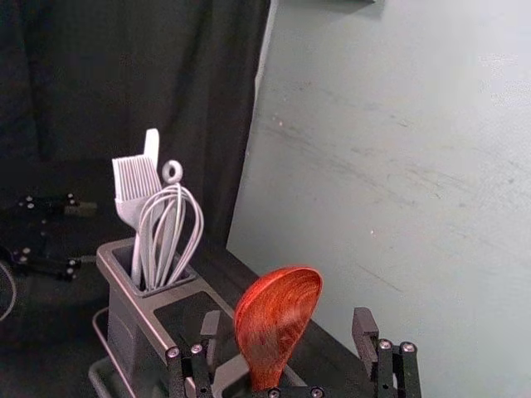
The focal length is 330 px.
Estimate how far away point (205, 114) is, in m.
0.85
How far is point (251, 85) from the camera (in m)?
0.84
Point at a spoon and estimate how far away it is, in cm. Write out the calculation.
Position in the image: (275, 318)
Opposite edges: (248, 362), (297, 266)
Span in the image = sqrt((297 - 248)^2 + (362 - 266)^2) = 108 px
Physical span ≈ 6.3 cm
Depth = focal length * physical span / span in the image = 330 * 6.3 / 108 = 19.2 cm
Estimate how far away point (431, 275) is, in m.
0.66
